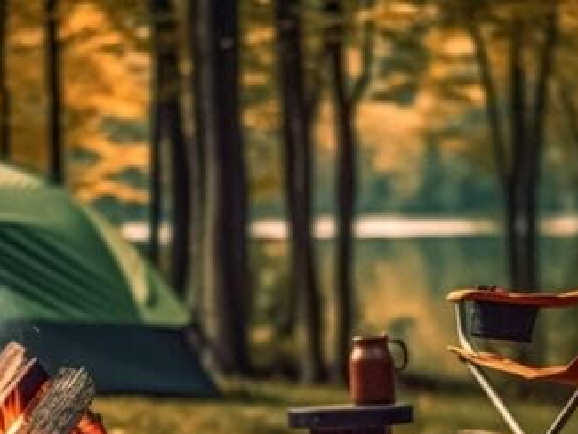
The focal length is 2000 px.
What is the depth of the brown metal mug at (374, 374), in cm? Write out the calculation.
Endpoints: (379, 334), (379, 405)
Physical span ≈ 23.5 cm
Apparent span = 405 - 334 = 71 px
Distance from the camera = focal length × physical span / apparent span = 2000 × 23.5 / 71 = 662.0 cm
